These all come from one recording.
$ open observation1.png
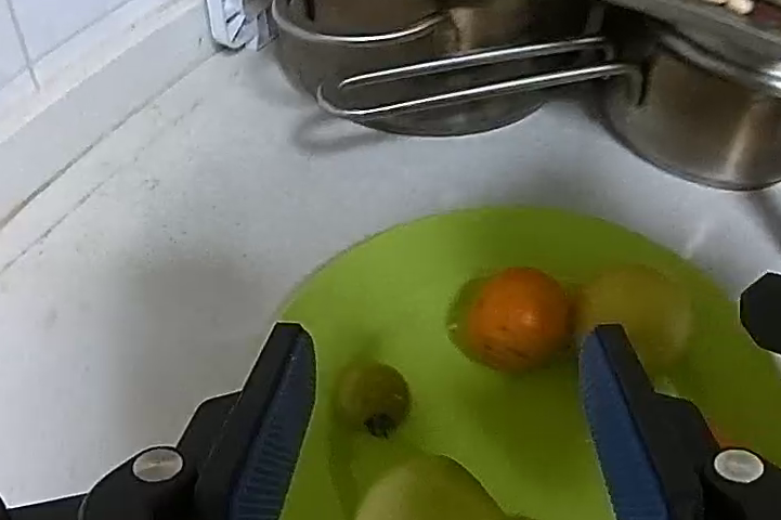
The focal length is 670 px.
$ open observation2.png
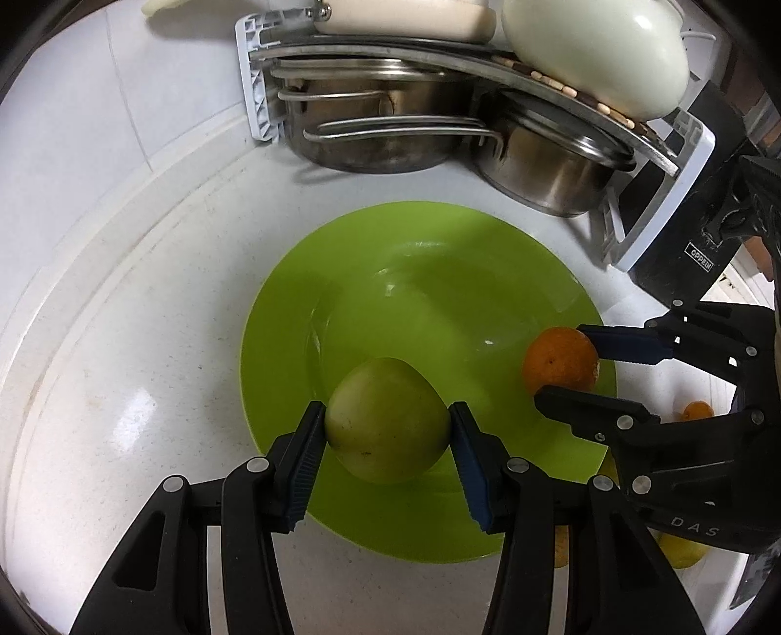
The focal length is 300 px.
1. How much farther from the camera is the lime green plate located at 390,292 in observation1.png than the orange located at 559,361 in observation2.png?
15.9 cm
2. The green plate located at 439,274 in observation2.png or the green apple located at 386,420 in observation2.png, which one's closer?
The green apple
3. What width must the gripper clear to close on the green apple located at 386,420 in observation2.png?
4.3 cm
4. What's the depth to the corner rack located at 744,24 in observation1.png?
25.1 cm
